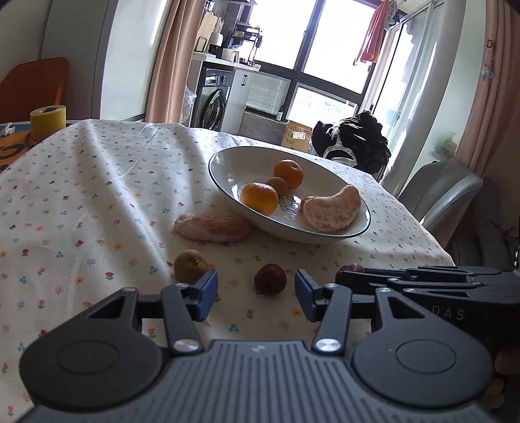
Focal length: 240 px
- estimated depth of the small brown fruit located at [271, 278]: 18 centimeters
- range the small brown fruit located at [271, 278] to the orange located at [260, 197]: 9 centimeters
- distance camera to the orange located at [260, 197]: 25 centimeters
